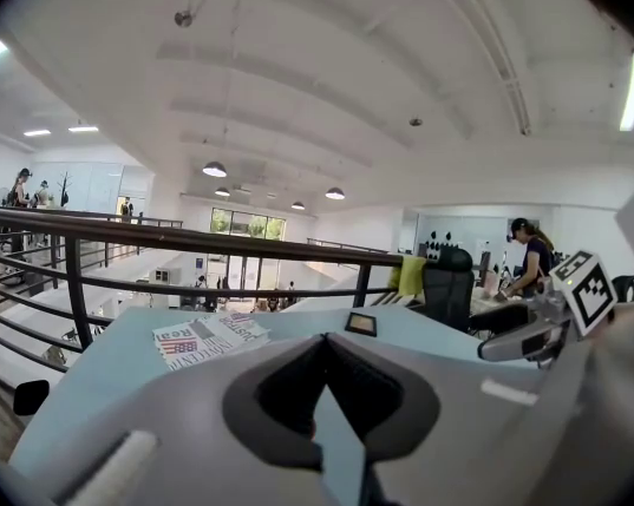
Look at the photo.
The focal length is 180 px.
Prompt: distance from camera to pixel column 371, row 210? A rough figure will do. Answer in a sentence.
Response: The camera is separated from pixel column 371, row 210 by 5.1m.

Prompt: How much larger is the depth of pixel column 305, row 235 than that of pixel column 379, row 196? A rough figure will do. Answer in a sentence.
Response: How much farther pixel column 305, row 235 is than pixel column 379, row 196 from the camera: 1.9m.

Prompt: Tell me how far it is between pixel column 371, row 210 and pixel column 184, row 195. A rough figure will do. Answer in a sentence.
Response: Measured point to point, pixel column 371, row 210 and pixel column 184, row 195 are 6.0m apart.

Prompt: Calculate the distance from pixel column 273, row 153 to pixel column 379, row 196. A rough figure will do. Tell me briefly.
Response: Straight-line distance, pixel column 273, row 153 to pixel column 379, row 196: 3.2m.

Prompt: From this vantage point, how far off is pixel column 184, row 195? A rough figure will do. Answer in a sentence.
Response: Pixel column 184, row 195 is at a depth of 4.9m.

